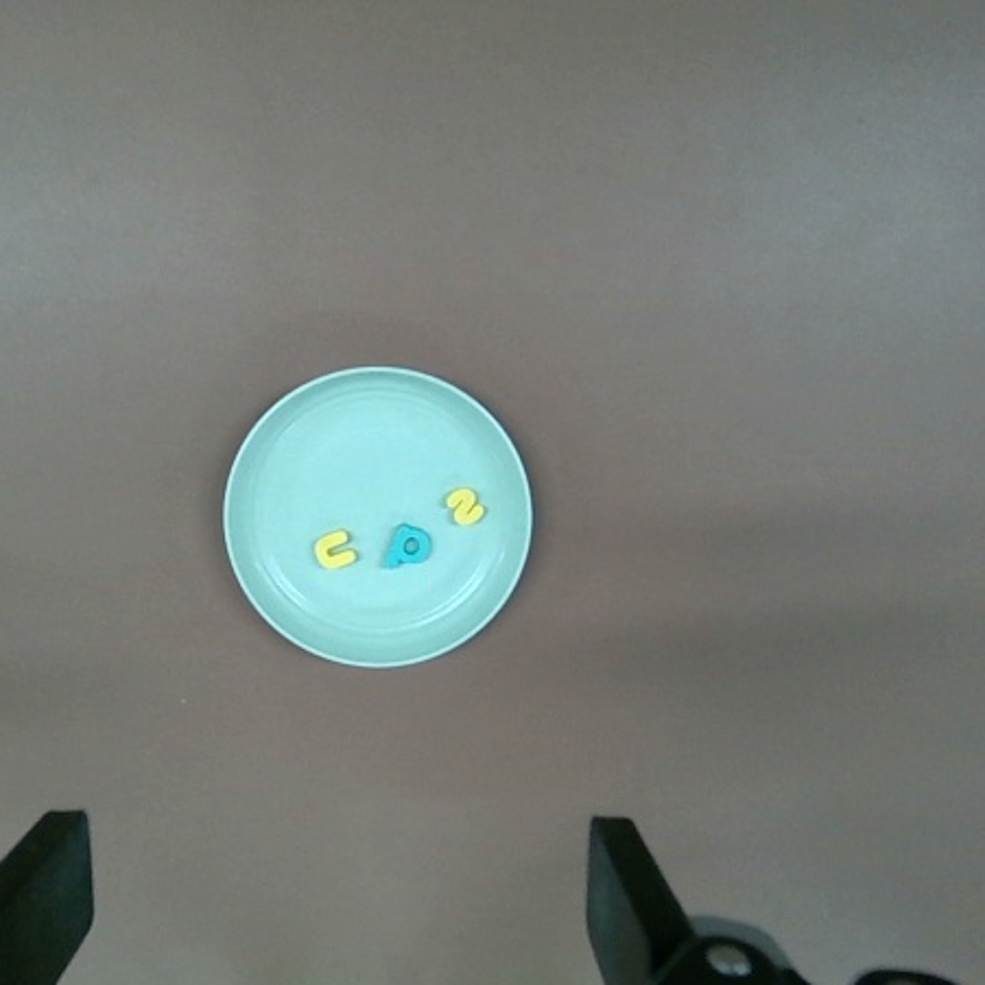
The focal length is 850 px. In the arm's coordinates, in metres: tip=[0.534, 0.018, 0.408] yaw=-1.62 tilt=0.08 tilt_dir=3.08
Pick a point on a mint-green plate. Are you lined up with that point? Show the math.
Mint-green plate: pixel (361, 453)
Going straight down, the gripper lands at: (381, 500)
Offset right in the image: about -0.013 m
Offset up in the image: about 0.031 m
Image right, in the arm's axes = (cos(yaw), sin(yaw)) = (cos(-1.62), sin(-1.62)) = (-0.049, -0.999)
Image up, in the arm's axes = (-sin(yaw), cos(yaw)) = (0.999, -0.049)
Move = offset right * image right + offset up * image up = -0.013 * (-0.049, -0.999) + 0.031 * (0.999, -0.049) = (0.032, 0.011) m
Goal = tip + move = (0.534, 0.018) + (0.032, 0.011) = (0.566, 0.029) m
Distance to move = sqrt(0.032^2 + 0.011^2) = 0.034 m
Lined up (within 0.02 m)? 0.034 >= 0.02, so no
